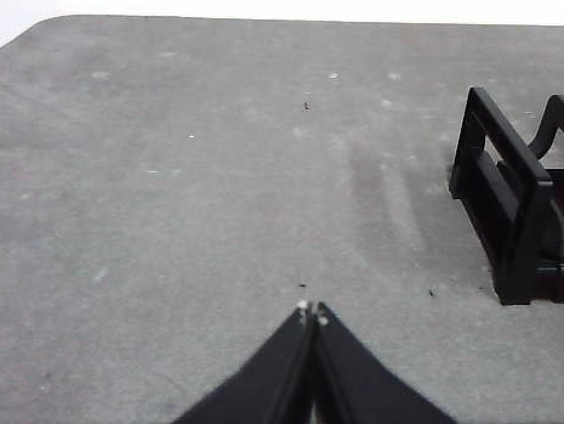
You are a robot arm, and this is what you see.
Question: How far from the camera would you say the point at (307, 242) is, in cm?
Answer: around 34.2 cm

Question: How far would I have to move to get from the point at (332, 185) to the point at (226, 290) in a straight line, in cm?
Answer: around 13.1 cm

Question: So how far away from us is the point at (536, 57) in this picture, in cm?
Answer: around 63.0 cm

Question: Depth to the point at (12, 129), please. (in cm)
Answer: around 47.1 cm

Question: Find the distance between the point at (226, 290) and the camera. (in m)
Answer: around 0.307 m

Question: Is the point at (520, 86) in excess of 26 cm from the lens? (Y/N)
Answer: Y

